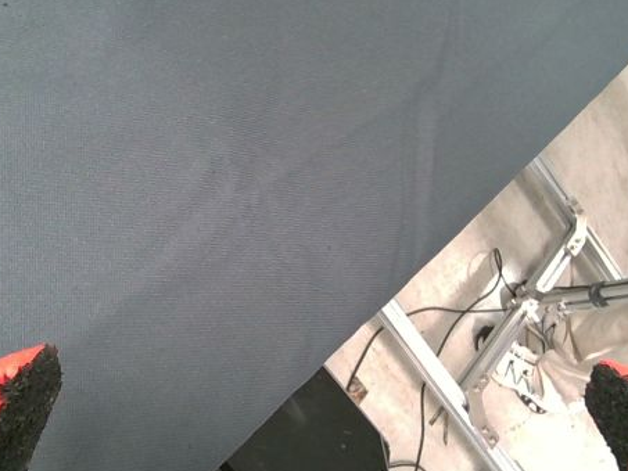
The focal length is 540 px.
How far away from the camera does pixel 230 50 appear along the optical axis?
209 mm

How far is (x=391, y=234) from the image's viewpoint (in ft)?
0.752

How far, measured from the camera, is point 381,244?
22.6 centimetres

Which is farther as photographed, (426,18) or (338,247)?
(426,18)

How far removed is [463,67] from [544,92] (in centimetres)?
5.9

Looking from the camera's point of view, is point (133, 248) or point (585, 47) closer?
point (133, 248)

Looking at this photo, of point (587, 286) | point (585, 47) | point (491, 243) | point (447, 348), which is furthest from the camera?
point (491, 243)

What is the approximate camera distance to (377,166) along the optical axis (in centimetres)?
23.4

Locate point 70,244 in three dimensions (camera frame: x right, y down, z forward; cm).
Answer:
(-7.6, 0.3, 16.4)

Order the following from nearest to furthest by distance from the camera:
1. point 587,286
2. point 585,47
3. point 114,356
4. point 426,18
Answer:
1. point 114,356
2. point 426,18
3. point 585,47
4. point 587,286

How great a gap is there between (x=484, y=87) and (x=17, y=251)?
0.228 m

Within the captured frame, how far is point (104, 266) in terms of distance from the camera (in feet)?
0.550

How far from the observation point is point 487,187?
0.873 feet

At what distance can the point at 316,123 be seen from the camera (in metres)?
0.222

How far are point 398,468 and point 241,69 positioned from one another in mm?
1081

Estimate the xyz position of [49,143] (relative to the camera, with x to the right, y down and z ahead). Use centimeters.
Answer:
(-8.5, -3.0, 16.7)

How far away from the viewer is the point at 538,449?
1.302m

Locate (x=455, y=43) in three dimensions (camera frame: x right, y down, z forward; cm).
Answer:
(7.0, -9.6, 27.5)

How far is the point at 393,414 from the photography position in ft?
3.728

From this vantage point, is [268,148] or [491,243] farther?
[491,243]

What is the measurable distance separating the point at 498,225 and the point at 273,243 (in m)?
1.301

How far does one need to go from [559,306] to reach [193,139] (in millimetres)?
1205

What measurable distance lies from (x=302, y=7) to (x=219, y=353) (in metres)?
0.150
